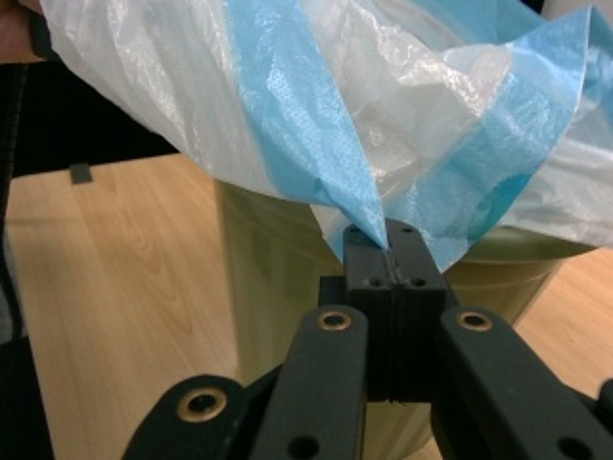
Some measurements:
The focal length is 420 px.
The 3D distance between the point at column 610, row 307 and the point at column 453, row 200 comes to 388 millimetres.
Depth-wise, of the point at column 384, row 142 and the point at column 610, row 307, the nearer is the point at column 384, row 142.
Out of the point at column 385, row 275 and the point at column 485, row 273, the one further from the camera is the point at column 485, row 273.
